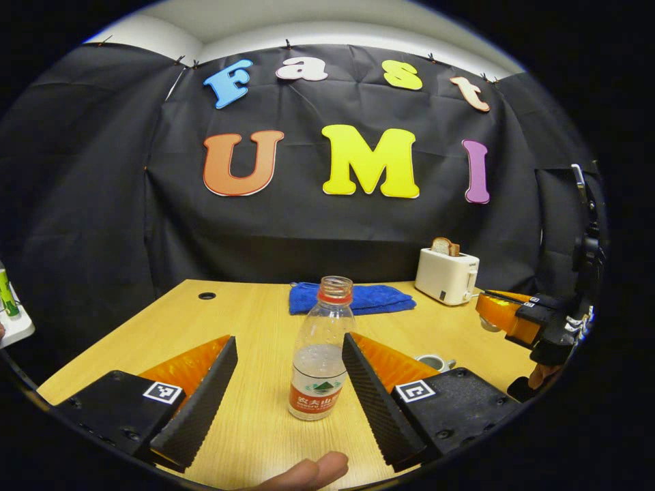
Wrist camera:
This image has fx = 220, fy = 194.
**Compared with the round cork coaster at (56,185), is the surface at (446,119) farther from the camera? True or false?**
I don't see a round cork coaster.

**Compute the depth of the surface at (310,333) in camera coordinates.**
Somewhere near 0.164 m.

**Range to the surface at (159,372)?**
The surface at (159,372) sits about 0.067 m away.

